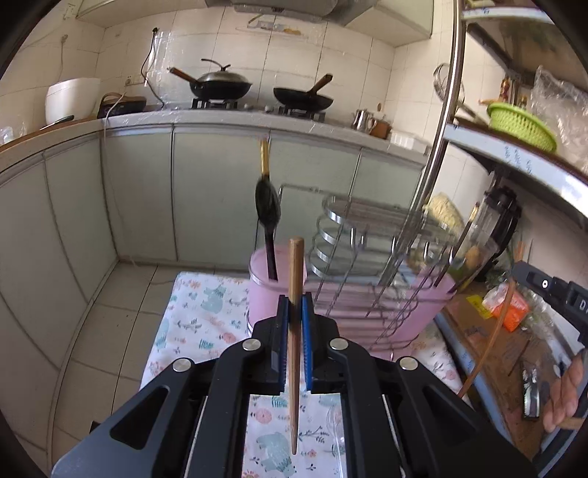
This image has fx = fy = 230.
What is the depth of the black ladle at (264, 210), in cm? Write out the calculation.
Actual span ≈ 2.2 cm
Opposite edges: (257, 212), (279, 208)
Span in the image = √((279 − 257)² + (212 − 208)²) = 22 px
Distance = focal length × actual span ÷ span in the image = 230 × 2.2 ÷ 22 = 23.0 cm
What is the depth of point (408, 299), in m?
0.27
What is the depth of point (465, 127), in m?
0.35
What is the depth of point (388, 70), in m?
1.12
